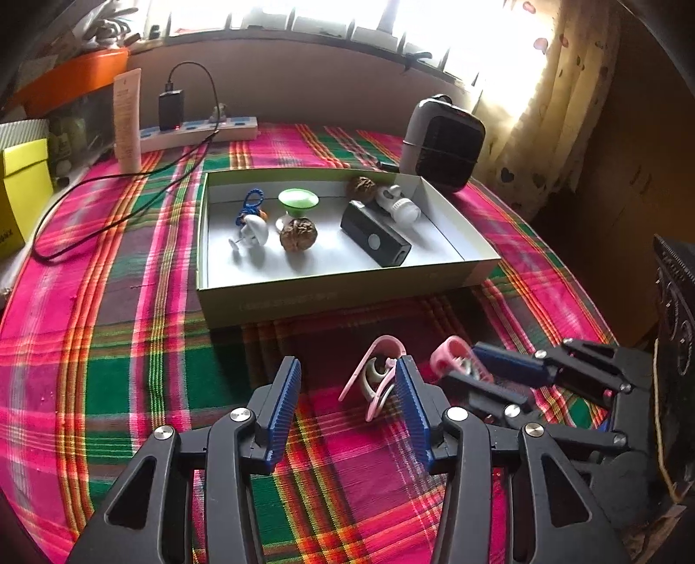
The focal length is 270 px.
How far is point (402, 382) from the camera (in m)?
0.101
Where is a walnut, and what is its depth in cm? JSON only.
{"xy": [300, 234], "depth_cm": 18.8}
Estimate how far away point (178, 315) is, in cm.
14.6
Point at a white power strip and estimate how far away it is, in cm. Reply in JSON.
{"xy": [237, 128], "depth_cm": 33.5}
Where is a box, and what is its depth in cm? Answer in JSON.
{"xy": [266, 283], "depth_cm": 13.4}
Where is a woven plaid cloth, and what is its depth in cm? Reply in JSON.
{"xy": [136, 359], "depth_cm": 12.0}
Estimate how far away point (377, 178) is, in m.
0.273
